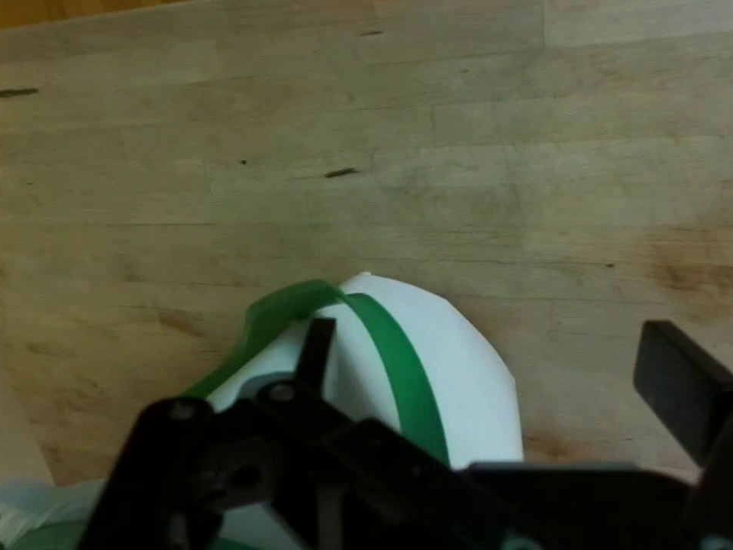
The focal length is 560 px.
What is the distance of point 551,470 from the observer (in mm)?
94

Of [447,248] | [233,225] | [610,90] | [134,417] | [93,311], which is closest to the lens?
[610,90]

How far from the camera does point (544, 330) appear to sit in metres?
0.341

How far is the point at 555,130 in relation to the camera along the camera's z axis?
292mm

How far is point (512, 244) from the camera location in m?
0.324

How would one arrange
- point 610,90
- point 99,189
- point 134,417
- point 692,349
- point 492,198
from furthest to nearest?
1. point 134,417
2. point 99,189
3. point 492,198
4. point 610,90
5. point 692,349

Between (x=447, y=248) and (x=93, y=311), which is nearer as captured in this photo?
(x=447, y=248)

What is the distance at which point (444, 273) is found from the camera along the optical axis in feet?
1.136

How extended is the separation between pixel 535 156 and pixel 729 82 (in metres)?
0.092

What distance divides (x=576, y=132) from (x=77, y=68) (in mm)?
316

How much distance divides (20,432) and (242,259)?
71.34 inches

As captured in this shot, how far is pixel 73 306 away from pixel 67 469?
0.678ft

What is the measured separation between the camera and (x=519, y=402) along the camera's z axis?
36.7cm

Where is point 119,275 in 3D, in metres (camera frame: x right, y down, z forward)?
(-0.191, 0.000, 0.439)

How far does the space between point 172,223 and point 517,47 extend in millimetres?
257

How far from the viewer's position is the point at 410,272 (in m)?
0.354

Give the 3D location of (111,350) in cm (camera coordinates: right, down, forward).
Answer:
(-21.5, 6.4, 47.8)

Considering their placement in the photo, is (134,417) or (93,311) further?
(134,417)

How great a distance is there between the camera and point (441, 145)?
1.031 feet

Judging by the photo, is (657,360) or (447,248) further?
(447,248)

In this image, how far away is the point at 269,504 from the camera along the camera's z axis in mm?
116

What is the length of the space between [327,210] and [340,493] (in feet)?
0.895

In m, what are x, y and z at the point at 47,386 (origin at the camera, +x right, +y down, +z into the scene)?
(-0.296, 0.104, 0.527)
